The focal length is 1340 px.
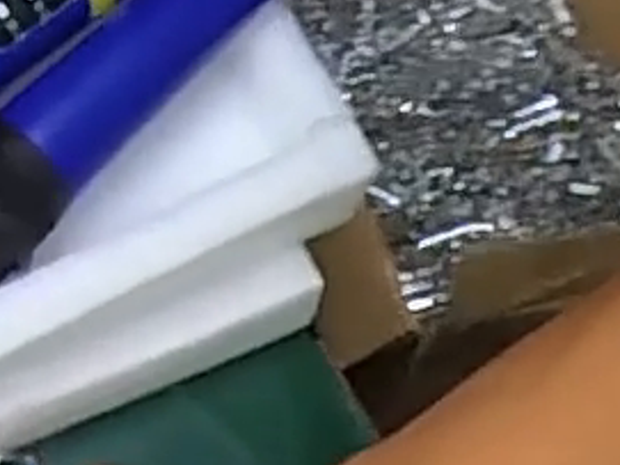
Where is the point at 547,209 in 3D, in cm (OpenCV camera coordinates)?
(16.5, -1.7, 96.6)

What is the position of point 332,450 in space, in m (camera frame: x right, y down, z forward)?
(0.008, 0.082, 0.517)

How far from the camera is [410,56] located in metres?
1.04

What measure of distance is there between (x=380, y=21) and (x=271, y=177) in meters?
0.60

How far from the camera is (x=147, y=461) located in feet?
1.66

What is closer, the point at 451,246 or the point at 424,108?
the point at 451,246

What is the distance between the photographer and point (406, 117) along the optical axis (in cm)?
102.2

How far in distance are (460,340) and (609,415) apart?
0.34 metres

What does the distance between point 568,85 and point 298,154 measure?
0.59 m

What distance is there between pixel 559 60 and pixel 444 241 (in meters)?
0.21

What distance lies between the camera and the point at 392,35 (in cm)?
104.7

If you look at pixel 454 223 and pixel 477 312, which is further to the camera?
pixel 454 223

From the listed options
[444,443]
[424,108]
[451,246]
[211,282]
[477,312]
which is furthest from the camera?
[424,108]

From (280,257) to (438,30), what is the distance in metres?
0.59

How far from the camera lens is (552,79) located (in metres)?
1.04

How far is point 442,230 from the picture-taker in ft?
3.15

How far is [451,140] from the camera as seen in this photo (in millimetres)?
1013

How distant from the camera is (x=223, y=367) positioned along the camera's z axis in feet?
1.71

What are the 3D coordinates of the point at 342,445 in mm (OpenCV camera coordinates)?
(12, 80, 518)

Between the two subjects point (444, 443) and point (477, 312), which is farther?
point (477, 312)

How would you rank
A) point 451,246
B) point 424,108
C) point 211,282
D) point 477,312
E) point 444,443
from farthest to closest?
point 424,108
point 451,246
point 477,312
point 211,282
point 444,443

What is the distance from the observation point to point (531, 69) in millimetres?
1045

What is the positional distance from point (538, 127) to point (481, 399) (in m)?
0.62
